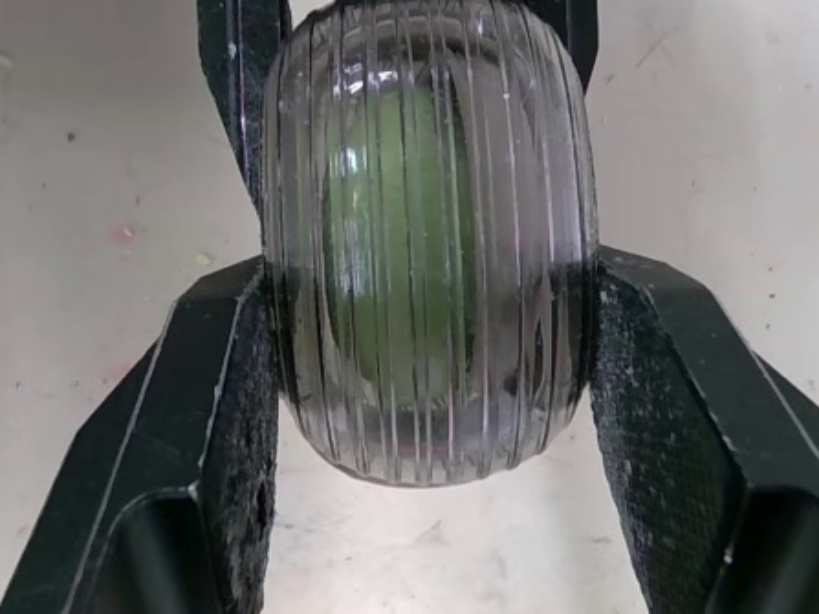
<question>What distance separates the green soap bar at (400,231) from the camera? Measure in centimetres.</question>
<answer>8.5 centimetres</answer>
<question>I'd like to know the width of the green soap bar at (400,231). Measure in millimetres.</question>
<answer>18 millimetres</answer>
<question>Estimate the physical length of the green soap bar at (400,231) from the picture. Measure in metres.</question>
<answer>0.038 metres</answer>
